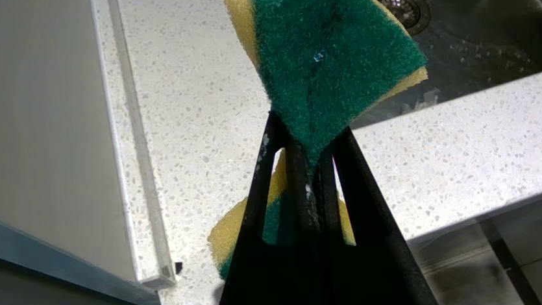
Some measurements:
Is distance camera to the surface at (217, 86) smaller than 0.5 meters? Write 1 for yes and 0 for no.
1
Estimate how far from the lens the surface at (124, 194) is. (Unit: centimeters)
~32.6 centimeters
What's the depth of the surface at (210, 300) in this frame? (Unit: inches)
~11.8 inches
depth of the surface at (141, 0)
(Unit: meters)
~0.426 meters
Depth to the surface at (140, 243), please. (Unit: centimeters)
~30.8 centimeters
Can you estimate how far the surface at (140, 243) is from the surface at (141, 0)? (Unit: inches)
~10.0 inches
